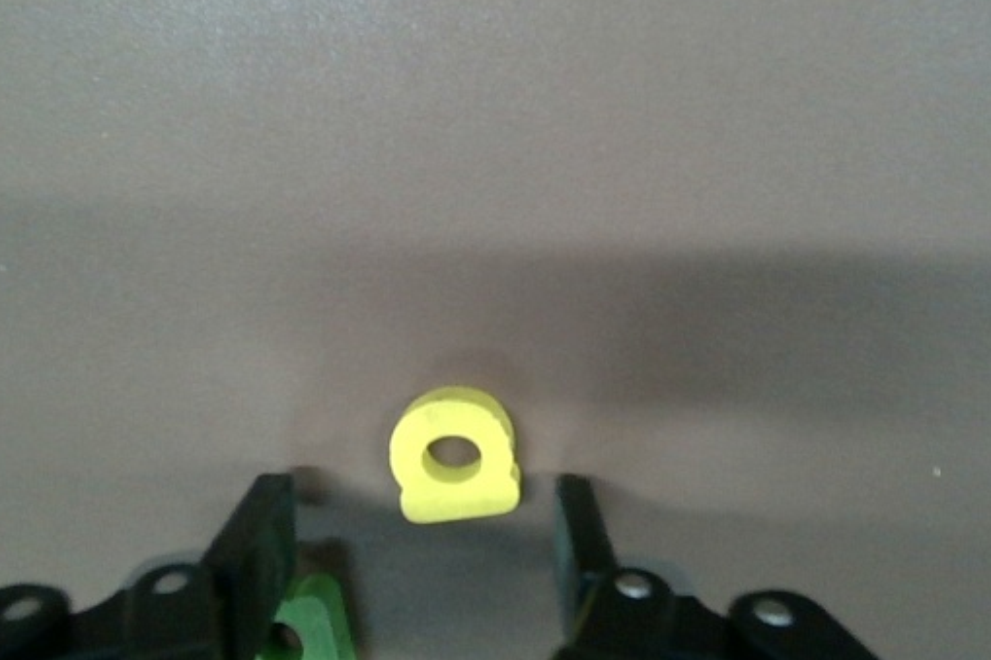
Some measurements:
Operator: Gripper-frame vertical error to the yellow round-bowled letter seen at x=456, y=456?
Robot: up by 1.6 cm
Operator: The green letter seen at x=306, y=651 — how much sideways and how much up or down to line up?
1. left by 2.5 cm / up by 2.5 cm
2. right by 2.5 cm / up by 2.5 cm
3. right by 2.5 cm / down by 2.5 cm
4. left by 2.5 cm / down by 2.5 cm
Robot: 4.
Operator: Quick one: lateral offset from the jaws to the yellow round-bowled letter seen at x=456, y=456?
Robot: right by 0.6 cm
